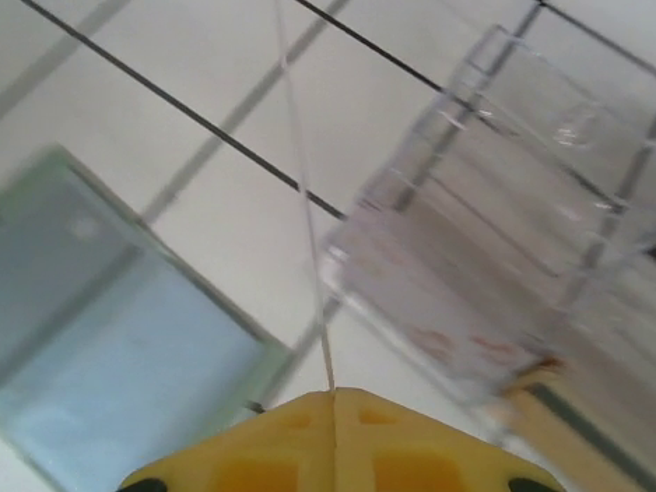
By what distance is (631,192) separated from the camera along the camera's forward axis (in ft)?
1.021

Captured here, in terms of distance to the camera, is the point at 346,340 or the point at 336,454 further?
the point at 346,340

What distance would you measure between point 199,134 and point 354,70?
3.78 inches

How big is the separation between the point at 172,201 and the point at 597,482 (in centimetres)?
23.3

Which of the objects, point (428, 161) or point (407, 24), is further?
point (407, 24)

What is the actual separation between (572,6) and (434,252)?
0.747 feet

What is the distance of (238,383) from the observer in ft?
0.823

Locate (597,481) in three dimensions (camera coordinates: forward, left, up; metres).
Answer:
(0.240, -0.115, -0.100)

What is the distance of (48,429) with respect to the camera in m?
0.234

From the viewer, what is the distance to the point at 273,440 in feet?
0.243

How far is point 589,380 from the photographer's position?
0.735 feet

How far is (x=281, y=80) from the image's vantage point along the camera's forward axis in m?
0.305

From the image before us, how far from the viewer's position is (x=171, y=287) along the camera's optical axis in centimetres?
25.8

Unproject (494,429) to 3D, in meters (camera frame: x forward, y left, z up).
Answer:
(0.262, -0.078, -0.085)

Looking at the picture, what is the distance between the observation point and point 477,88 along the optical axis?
0.319 metres

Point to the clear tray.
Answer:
(532, 227)

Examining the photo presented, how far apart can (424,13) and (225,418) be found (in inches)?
10.07

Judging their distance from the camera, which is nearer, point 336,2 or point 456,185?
point 456,185
